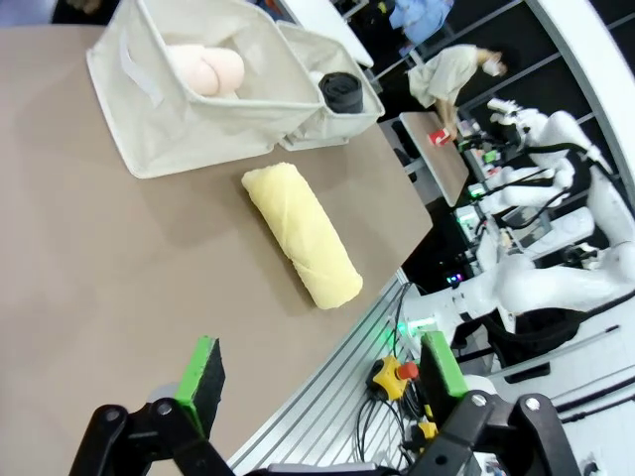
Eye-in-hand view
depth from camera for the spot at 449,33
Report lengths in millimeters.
about 3521 millimeters
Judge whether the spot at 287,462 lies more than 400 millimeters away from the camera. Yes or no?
yes
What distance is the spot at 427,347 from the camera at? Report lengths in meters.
about 0.132 meters
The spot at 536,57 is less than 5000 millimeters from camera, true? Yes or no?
yes
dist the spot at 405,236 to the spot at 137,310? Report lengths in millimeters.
about 701 millimeters
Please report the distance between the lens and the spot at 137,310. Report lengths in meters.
about 0.321 meters
